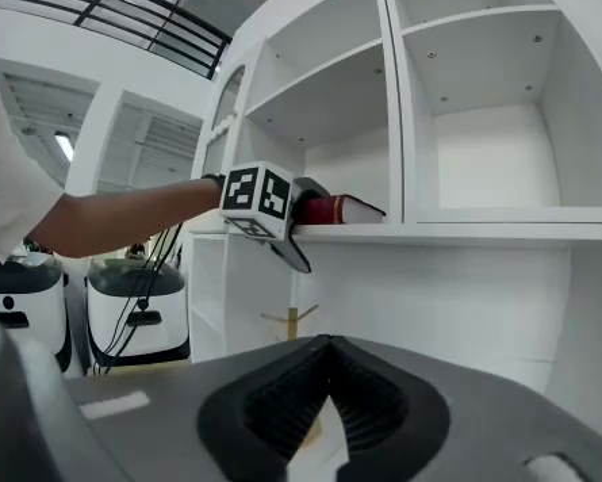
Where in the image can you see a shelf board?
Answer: (x=479, y=229)
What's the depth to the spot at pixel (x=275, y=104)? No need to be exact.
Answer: 17 in
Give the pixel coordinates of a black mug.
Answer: There isn't a black mug in this view.
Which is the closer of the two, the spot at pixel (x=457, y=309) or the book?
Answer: The book
